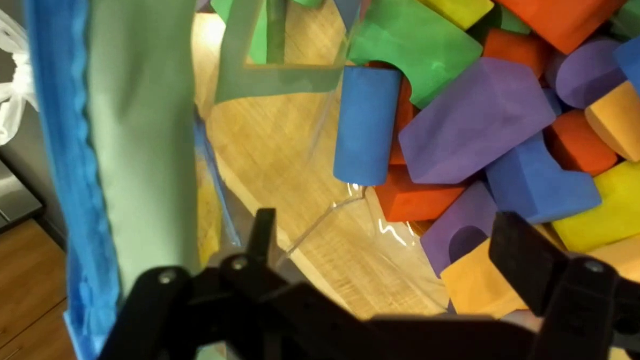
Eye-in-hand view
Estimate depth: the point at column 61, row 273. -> 218.6 centimeters
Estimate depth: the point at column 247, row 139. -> 39.7 centimeters
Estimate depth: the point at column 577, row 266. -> 11.7 centimeters
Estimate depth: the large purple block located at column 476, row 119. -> 20.5 centimeters
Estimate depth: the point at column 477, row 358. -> 8.3 centimeters
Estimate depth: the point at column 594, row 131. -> 22.6 centimeters
